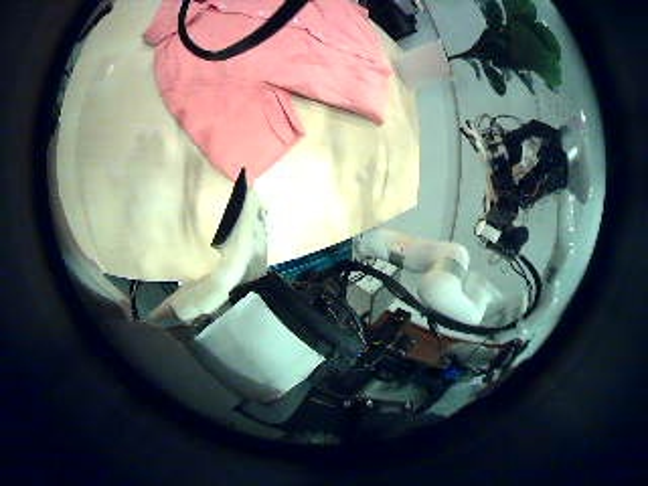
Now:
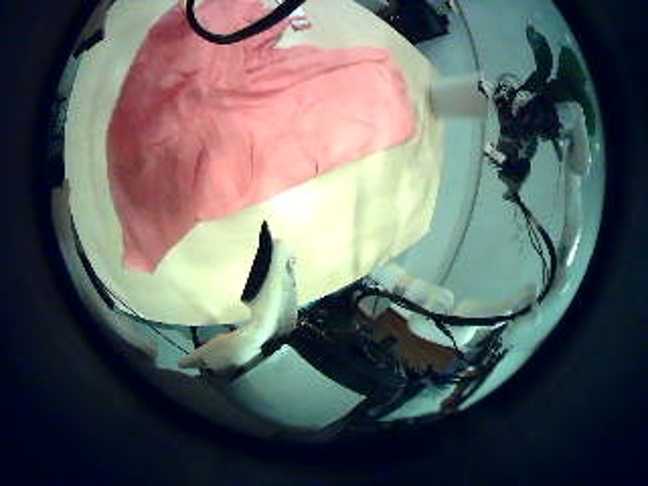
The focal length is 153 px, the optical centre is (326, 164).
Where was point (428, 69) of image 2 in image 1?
[394, 47]
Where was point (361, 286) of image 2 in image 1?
[349, 263]
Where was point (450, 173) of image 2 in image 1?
[431, 156]
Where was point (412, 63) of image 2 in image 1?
[377, 36]
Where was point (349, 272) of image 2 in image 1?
[329, 224]
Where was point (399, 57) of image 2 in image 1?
[365, 28]
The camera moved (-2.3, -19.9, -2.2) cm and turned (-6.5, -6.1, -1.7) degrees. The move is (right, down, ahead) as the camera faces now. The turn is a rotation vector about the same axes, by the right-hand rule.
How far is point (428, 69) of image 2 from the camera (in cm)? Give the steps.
Match in image 1: (394, 47)
Lens distortion: too large to triangulate
Depth ~ 46.0 cm
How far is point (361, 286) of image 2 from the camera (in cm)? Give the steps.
Match in image 1: (349, 263)
Lens distortion: too large to triangulate
Depth ~ 47.6 cm
